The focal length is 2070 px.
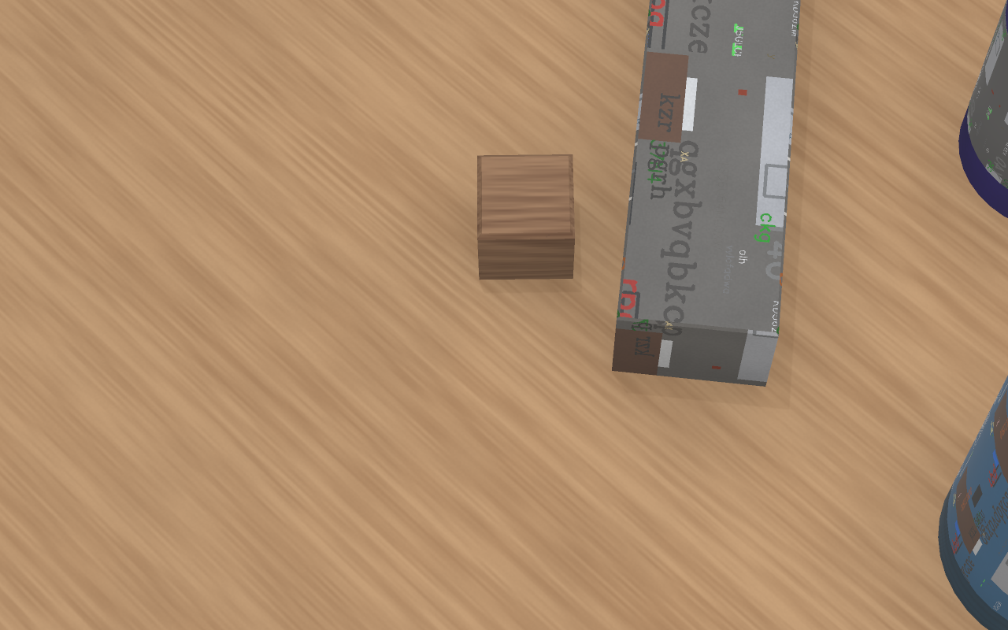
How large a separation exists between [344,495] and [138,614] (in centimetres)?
6.9

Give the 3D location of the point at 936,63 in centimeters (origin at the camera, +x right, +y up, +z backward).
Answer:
(14.2, 8.3, -68.0)

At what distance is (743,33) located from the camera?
64.1 centimetres

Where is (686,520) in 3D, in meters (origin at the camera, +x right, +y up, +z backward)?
(0.054, -0.061, -0.611)

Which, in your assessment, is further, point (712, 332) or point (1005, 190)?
point (1005, 190)

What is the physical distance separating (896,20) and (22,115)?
29.0 cm

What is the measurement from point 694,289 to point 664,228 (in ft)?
0.071

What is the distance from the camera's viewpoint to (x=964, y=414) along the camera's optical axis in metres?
0.625

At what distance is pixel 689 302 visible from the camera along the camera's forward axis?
0.601m

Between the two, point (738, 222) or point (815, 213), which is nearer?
point (738, 222)

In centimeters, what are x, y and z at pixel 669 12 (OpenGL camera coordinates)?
(5.2, 9.4, -64.5)

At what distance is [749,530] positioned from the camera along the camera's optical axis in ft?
1.999

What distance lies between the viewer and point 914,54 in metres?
0.682

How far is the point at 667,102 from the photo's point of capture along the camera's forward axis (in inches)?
24.83

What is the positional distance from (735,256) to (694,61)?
6.8 cm

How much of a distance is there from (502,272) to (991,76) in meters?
0.159

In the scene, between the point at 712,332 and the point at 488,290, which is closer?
the point at 712,332

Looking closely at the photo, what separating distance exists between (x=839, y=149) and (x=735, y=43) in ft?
0.177

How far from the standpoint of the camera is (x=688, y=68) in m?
0.636

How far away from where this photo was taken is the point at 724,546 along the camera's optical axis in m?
0.607

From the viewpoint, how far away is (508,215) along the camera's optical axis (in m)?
0.623
